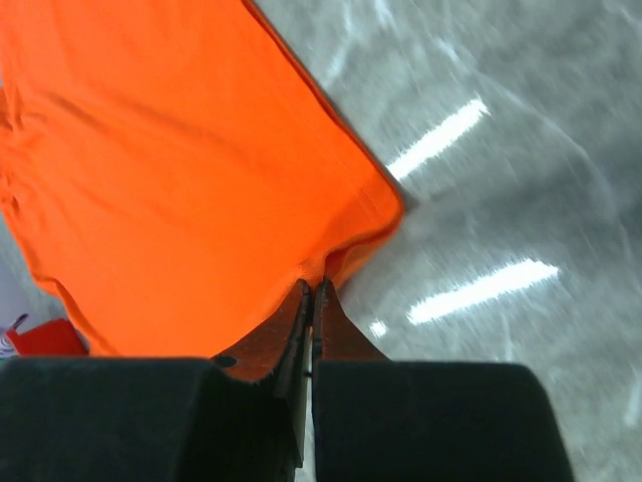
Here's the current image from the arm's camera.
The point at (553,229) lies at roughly fourteen centimetres from the camera.
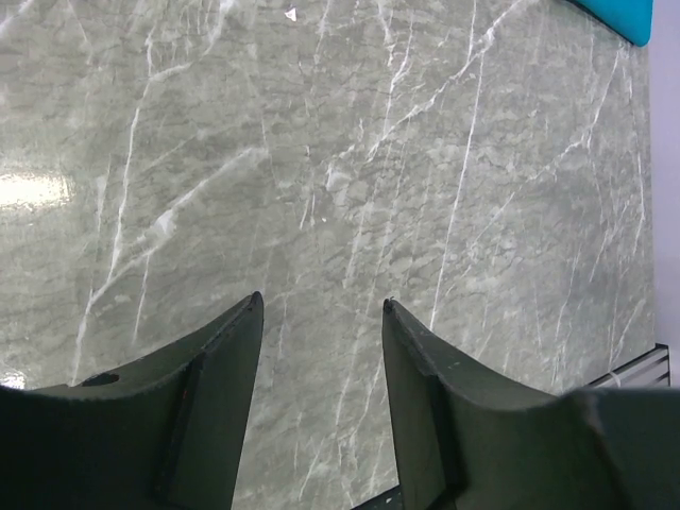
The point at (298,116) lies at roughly thirty-two centimetres from the camera.
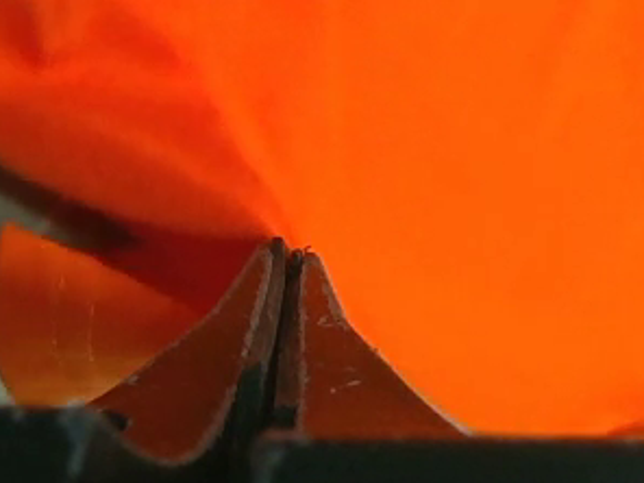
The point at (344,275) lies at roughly thirty centimetres from the camera.
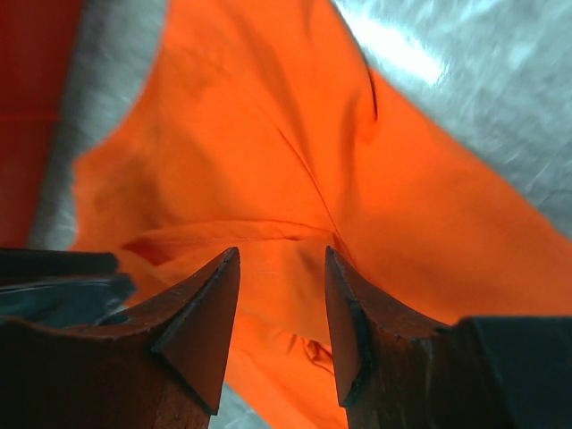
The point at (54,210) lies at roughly thirty-one centimetres from the camera.
